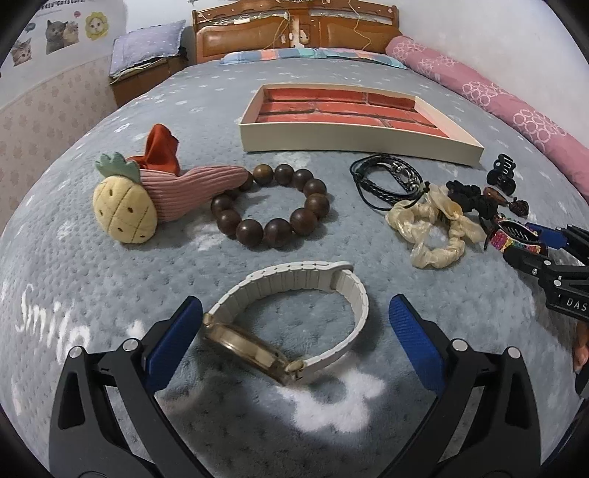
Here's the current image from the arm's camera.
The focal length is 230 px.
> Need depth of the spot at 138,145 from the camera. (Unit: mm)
288 mm
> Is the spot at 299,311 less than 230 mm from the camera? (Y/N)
Y
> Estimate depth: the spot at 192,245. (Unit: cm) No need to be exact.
16 cm
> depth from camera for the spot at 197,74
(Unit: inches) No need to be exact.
35 in
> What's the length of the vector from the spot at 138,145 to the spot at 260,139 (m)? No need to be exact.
0.23 m
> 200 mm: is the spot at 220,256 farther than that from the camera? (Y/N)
N
